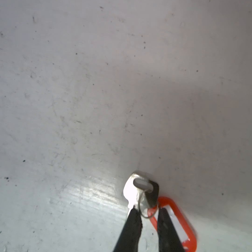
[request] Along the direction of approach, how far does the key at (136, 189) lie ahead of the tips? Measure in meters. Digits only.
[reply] 0.020
